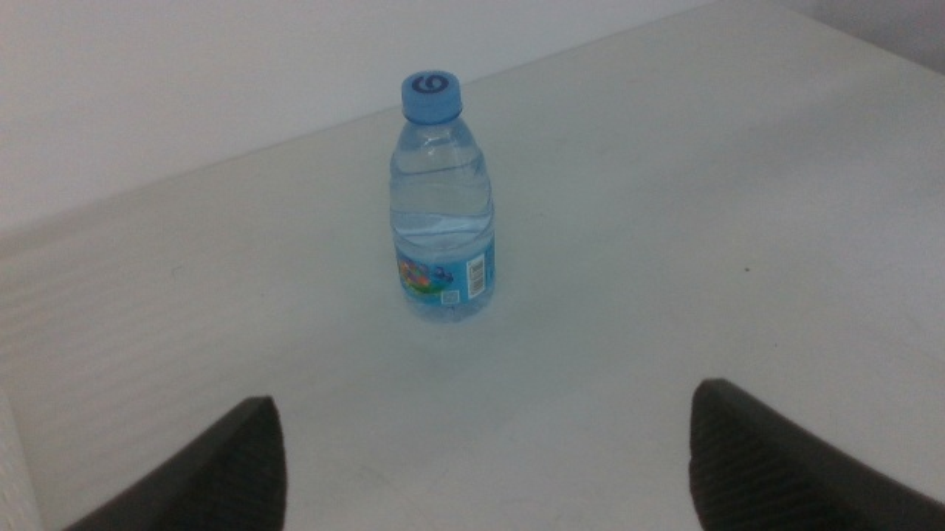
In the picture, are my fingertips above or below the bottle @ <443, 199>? Below.
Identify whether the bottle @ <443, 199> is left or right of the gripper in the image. Left.
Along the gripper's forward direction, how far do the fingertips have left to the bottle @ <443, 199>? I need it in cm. Approximately 27.4 cm.
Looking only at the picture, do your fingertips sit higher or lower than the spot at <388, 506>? Higher.
